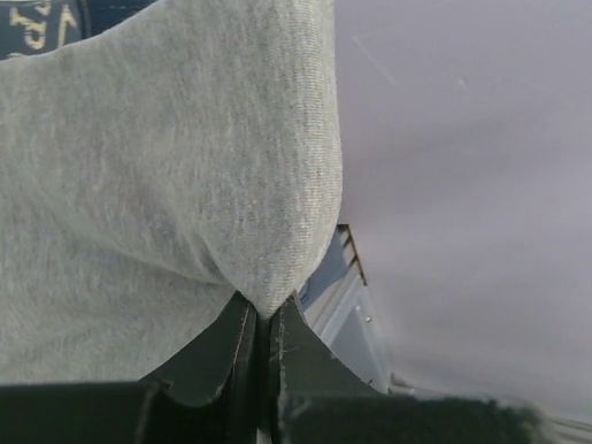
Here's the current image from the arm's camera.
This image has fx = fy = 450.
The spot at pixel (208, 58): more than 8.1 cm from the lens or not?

Yes

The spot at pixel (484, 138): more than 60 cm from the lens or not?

No

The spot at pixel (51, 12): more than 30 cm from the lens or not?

No

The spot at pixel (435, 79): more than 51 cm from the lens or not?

No

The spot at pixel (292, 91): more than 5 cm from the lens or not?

Yes

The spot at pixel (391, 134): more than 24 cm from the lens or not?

Yes

